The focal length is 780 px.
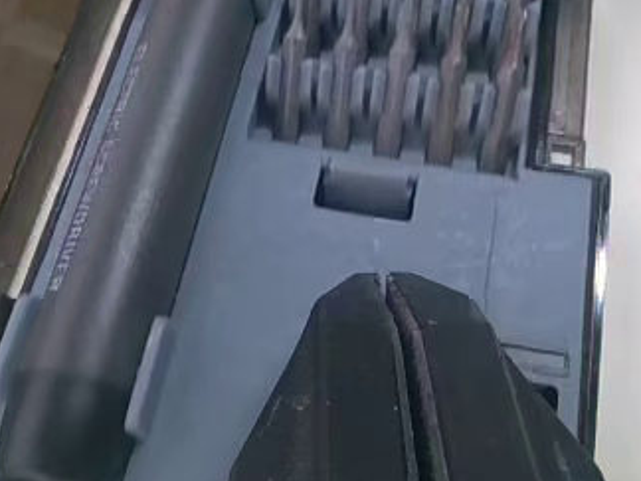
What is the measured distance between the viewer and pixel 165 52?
0.387 feet

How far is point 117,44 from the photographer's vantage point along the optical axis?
12.9cm

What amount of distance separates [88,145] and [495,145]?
6.2 centimetres

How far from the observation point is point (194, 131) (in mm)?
115

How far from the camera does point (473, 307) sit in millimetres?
87

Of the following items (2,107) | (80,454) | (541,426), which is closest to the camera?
(541,426)

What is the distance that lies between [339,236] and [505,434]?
0.172ft

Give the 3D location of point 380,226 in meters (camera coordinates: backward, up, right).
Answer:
(-0.113, 0.002, 0.009)

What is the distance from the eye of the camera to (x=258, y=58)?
12.7 centimetres

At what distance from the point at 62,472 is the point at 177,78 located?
0.189 feet

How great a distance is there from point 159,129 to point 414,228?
0.039 metres

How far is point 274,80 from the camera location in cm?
12.4

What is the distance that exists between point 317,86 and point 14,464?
71 mm

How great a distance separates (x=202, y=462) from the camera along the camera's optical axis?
3.94 inches

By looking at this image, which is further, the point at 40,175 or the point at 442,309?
the point at 40,175

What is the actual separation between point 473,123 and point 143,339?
59 millimetres

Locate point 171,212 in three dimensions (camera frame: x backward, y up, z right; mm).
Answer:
(-110, 4, -21)

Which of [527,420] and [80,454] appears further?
[80,454]

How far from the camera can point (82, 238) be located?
0.107m

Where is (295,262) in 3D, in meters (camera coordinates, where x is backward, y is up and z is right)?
(-0.110, -0.003, -0.004)

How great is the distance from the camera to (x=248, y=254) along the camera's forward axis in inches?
4.42

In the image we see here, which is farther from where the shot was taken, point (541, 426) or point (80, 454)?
point (80, 454)

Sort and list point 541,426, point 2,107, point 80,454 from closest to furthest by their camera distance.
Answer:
point 541,426, point 80,454, point 2,107
